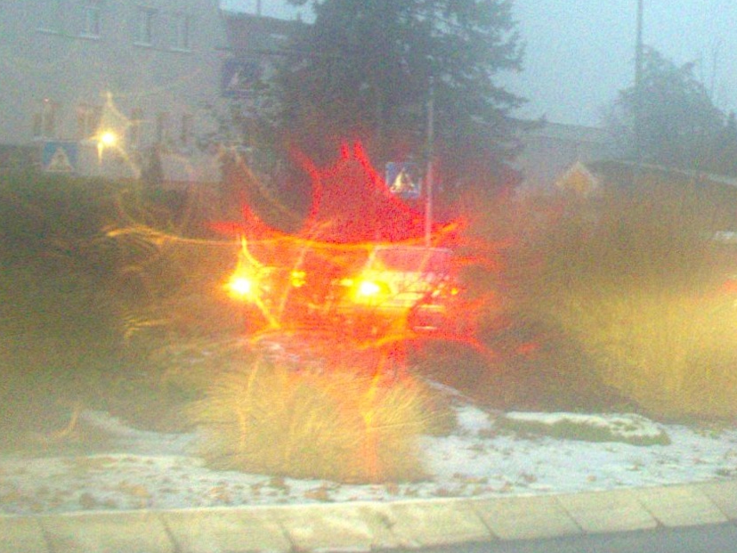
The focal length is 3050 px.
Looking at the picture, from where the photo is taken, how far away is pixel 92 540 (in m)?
11.8

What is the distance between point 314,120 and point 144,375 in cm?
1013

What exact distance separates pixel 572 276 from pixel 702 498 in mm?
4706

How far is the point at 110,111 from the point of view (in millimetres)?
63832

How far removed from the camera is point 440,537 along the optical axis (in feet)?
41.4

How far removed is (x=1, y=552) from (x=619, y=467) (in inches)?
147

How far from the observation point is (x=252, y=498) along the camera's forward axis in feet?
41.7

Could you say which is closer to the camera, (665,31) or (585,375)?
(585,375)

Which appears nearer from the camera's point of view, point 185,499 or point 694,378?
point 185,499

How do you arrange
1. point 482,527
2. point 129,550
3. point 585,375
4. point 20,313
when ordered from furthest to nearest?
point 585,375 > point 20,313 > point 482,527 > point 129,550

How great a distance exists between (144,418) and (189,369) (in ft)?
1.85

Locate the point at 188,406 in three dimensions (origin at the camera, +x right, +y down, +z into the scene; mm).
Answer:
(-853, 611, 14475)

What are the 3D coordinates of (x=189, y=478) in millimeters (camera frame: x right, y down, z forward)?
(-764, 855, 13023)

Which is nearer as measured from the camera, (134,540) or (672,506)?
(134,540)

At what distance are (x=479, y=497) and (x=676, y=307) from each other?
5145 millimetres

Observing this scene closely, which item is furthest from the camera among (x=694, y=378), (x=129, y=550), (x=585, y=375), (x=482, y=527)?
(x=694, y=378)

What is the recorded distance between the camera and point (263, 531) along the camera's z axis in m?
12.2

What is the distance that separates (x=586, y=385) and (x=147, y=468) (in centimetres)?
380

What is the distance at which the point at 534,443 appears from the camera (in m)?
14.9

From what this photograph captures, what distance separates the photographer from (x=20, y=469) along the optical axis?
12923mm

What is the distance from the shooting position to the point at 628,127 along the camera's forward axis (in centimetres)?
5185

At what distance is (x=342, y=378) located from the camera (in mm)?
13628

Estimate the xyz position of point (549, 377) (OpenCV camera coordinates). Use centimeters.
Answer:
(96, 53, 1614)
